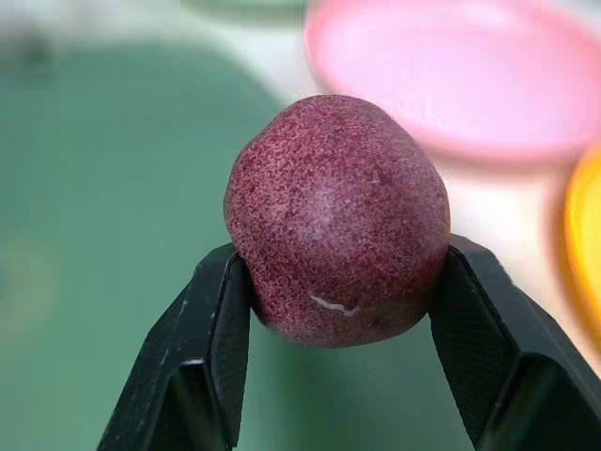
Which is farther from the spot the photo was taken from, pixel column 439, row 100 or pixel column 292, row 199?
Pixel column 439, row 100.
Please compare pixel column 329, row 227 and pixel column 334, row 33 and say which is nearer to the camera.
Pixel column 329, row 227.
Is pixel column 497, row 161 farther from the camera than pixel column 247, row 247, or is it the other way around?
Pixel column 497, row 161.
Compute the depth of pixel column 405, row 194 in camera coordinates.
7.3 cm.
